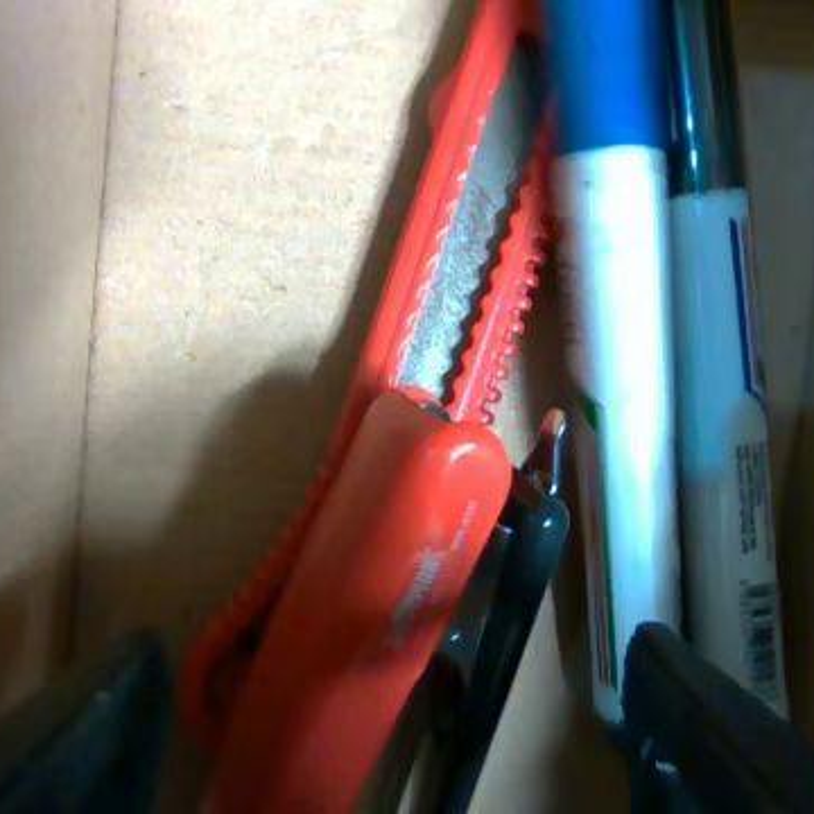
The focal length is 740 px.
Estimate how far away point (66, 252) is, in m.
0.12
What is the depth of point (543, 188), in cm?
12.4
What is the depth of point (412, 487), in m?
0.09
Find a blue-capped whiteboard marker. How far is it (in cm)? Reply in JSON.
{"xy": [607, 32], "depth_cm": 11.3}
